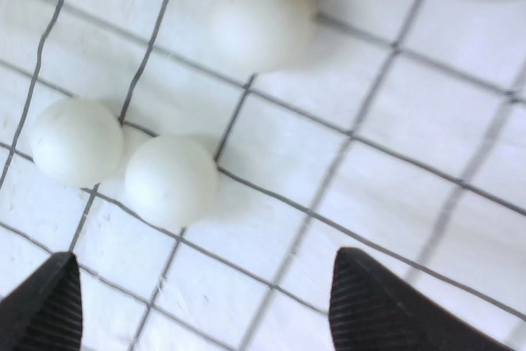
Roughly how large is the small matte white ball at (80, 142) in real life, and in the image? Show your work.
Physical size ≈ 4.0 cm
Opposite edges: (31, 142), (123, 142)
Size in pixels = 123 − 31 = 92 px
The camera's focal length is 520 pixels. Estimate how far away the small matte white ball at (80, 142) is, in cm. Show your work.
Distance from the camera = focal length × physical size / size in pixels = 520 × 4.0 / 92 = 22.6 cm
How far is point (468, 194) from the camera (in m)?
0.215
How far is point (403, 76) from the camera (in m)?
0.213
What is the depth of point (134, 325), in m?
0.262
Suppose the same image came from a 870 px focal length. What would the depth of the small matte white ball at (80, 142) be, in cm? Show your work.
Distance from the camera = focal length × physical size / size in pixels = 870 × 4.0 / 92 = 37.8 cm
